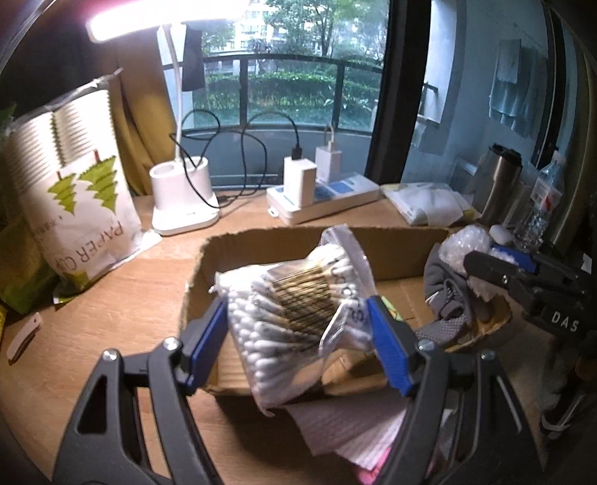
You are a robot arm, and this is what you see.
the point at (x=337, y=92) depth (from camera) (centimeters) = 40.6
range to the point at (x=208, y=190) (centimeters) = 31.9
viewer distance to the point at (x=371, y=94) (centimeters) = 41.3
